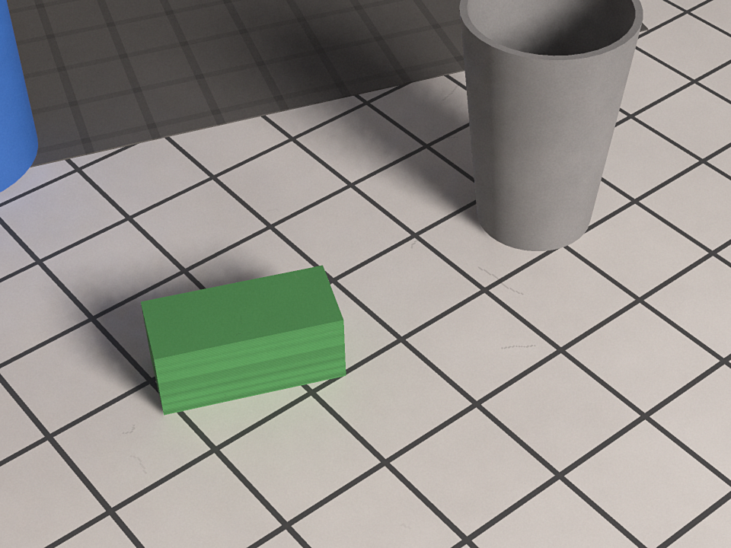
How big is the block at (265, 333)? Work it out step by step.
Physical size ≈ 7.3 cm
Edge pixels: (151, 358), (342, 317)
Size in pixels = √((342 - 151)² + (358 - 317)²) = 195 px
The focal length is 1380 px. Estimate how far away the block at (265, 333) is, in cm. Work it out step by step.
Distance = focal length × physical size / size in pixels = 1380 × 7.3 / 195 = 51.7 cm
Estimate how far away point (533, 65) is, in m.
0.519
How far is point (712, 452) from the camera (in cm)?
51.2
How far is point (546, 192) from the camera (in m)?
0.568
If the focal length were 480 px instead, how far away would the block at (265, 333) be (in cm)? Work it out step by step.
Distance = focal length × physical size / size in pixels = 480 × 7.3 / 195 = 18.0 cm
